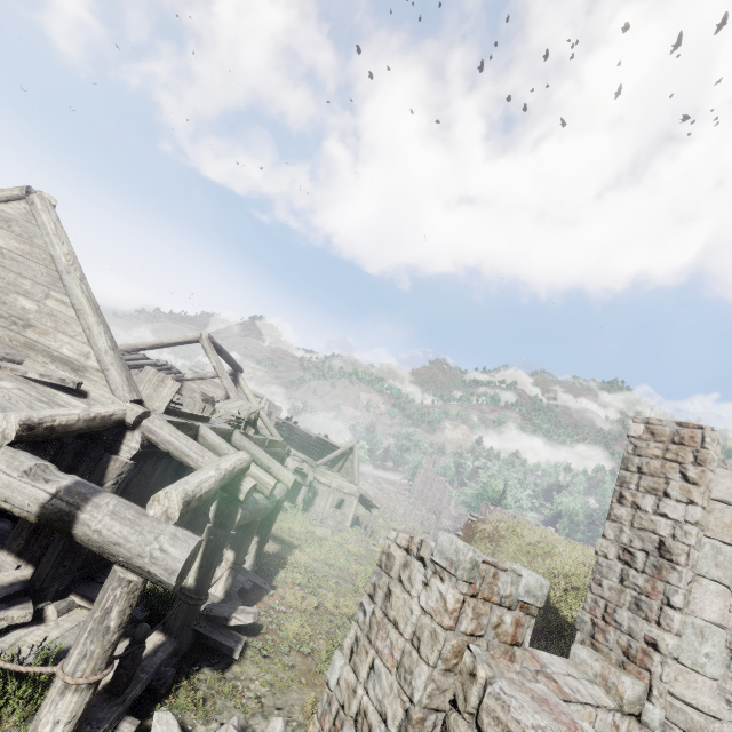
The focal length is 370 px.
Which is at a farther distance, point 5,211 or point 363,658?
point 5,211

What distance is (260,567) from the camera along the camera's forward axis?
1066cm

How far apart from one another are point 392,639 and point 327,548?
11.1 m

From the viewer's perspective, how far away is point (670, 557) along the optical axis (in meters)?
5.96

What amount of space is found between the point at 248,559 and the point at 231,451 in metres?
3.61

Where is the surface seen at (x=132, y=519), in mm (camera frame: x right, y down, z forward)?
(-2758, 1814, 4316)

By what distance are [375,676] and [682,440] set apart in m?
6.54

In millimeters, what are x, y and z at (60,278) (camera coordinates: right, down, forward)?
(-6198, -1772, 7414)

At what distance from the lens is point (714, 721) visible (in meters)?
5.08

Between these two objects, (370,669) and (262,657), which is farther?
(262,657)

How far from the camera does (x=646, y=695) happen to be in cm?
544

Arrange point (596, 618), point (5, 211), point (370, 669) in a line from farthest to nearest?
point (5, 211)
point (596, 618)
point (370, 669)

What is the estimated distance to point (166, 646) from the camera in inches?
220

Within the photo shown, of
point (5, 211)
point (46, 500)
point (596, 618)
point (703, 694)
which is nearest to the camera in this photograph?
point (46, 500)

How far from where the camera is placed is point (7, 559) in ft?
19.3

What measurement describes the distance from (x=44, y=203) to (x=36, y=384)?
14.2 ft

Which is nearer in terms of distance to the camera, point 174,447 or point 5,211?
point 174,447

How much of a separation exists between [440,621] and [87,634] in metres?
3.71

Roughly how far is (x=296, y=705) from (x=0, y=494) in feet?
17.9

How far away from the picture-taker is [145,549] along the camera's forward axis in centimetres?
417

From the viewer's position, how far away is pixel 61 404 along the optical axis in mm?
5949

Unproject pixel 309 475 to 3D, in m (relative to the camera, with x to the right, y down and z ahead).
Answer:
(-3.99, 7.70, 25.80)

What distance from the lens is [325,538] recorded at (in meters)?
16.3
